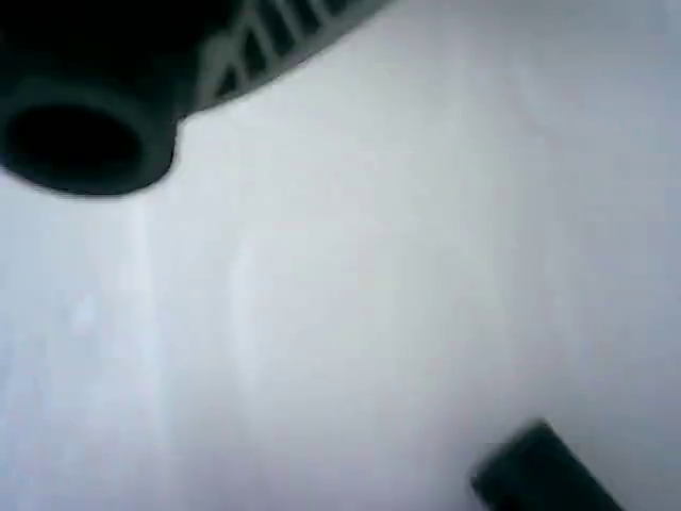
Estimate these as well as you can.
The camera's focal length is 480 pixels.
Operator: Judging from the image, how far is the surface at (18, 290) from the surface at (104, 358)? I need it in cm. Just the number.
Robot: 5.2
Operator: Judging from the image, how far is the surface at (385, 58) from the surface at (302, 389)? I need it in cm. Just the number.
Robot: 15.9
Operator: Judging from the image, how far is the surface at (421, 23) from the surface at (452, 67)? I need it in cm. Just the number.
Robot: 2.0
Operator: Depth comparison between the surface at (385, 58) and the surface at (437, 380): which is farther?
Robot: surface at (437, 380)
Operator: Let me know the depth of the surface at (104, 358). I need it in cm. Just the number.
Robot: 24.0
Operator: Distance from camera to the surface at (18, 290) minus distance to the surface at (452, 67): what is it? I need it in cm. Just the number.
Robot: 4.3
